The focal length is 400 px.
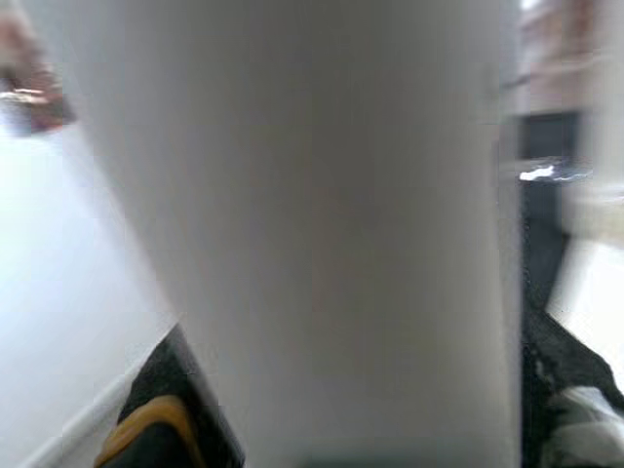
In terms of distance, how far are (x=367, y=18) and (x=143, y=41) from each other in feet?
0.076

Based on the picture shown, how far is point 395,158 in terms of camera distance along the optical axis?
44 millimetres

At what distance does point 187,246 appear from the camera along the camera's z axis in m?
0.049

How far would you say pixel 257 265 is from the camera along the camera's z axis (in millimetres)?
49

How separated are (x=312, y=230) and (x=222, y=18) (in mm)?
24

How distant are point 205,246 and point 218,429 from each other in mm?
32

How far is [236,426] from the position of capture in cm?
5.8

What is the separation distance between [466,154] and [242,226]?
0.027 m

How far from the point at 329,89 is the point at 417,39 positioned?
1.0 centimetres

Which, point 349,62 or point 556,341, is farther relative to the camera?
point 556,341

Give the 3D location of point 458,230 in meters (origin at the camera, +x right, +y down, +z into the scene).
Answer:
(0.017, 0.000, 0.046)

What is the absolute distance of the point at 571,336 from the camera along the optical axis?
0.205 feet

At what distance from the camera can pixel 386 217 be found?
0.046 m

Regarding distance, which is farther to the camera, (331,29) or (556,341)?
(556,341)

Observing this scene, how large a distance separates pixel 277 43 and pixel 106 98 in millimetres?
20

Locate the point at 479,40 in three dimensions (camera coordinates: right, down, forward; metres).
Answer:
(0.017, -0.019, 0.040)

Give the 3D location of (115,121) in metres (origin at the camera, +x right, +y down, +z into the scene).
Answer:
(-0.022, -0.012, 0.044)

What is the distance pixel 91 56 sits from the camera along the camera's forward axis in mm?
42

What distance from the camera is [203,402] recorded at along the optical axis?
60 millimetres

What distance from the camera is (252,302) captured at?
5.1cm
